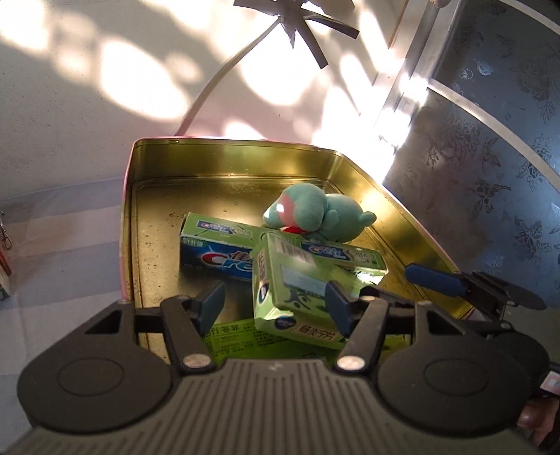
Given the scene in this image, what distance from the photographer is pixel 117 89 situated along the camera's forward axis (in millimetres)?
238

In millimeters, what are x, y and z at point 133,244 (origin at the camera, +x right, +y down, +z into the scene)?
(-133, 17, 221)

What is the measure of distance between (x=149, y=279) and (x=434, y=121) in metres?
0.556

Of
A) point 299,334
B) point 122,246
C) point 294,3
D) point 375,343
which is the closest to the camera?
point 375,343

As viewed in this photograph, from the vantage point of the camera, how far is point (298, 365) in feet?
0.199

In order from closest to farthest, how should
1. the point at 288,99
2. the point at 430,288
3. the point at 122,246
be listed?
the point at 122,246, the point at 430,288, the point at 288,99

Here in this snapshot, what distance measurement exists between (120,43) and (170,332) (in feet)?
1.002

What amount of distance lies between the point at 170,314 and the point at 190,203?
0.233m

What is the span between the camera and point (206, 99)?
32.0cm

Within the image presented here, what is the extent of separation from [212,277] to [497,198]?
1.641 feet

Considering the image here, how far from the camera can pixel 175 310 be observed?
86 mm

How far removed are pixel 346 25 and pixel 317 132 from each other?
222 mm

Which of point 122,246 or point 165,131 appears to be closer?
point 122,246

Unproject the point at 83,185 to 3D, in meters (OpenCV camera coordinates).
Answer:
(-0.251, -0.053, 0.272)

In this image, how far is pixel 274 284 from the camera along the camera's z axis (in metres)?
0.164

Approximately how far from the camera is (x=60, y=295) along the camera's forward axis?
16.2cm

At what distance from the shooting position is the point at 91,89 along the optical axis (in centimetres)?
21.7

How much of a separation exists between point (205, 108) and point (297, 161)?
0.510 feet

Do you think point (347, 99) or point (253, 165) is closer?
point (253, 165)

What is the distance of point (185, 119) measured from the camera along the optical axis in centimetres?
32.0

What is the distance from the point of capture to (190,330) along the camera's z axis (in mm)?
74

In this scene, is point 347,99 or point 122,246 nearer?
point 122,246

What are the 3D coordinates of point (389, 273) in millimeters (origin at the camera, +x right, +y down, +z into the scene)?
(146, 60, 303)
